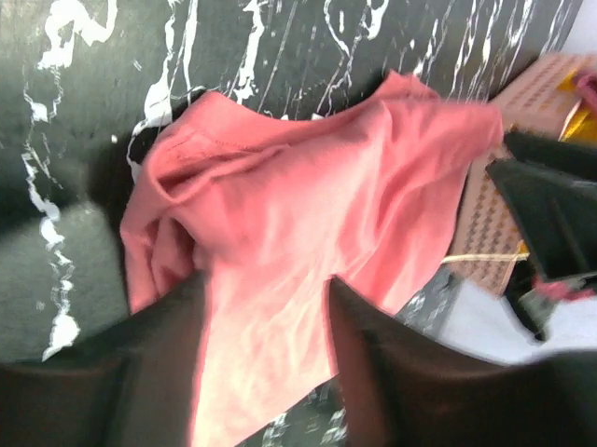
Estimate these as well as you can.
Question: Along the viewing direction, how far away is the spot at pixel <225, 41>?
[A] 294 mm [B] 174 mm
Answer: [B] 174 mm

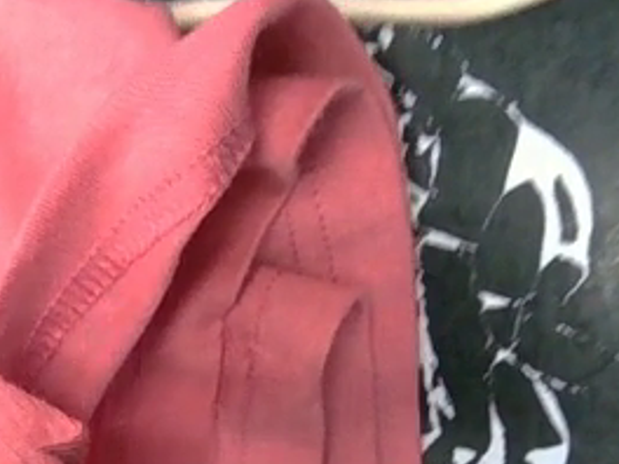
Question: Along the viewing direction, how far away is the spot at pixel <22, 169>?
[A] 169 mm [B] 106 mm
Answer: [A] 169 mm

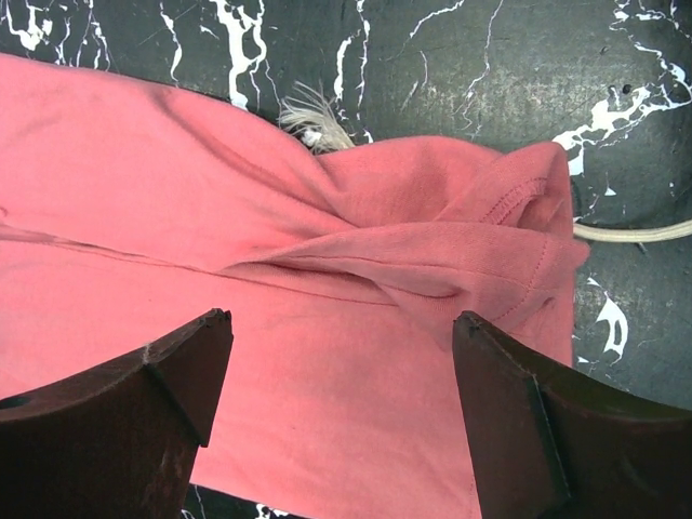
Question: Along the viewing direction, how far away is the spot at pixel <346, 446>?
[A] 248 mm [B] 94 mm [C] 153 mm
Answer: [A] 248 mm

